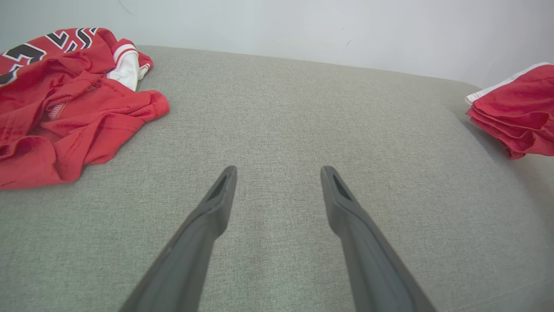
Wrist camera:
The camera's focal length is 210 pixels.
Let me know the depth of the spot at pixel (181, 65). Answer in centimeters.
Approx. 34.5 cm
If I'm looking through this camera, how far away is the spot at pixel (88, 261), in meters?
Approx. 0.161 m
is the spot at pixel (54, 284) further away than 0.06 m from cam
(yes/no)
Yes
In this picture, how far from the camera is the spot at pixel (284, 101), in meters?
Approx. 0.313 m
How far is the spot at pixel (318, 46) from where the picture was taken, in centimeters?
Approx. 60.0 cm
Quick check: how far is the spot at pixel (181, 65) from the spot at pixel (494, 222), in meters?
Approx. 0.493 m
